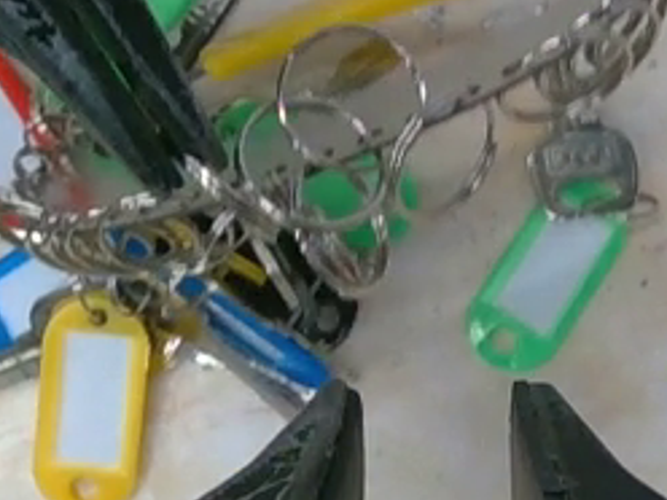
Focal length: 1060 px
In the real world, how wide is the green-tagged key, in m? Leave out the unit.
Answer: 0.022
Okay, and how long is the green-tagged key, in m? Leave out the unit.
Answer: 0.041
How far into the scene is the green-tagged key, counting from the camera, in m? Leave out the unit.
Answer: 0.242
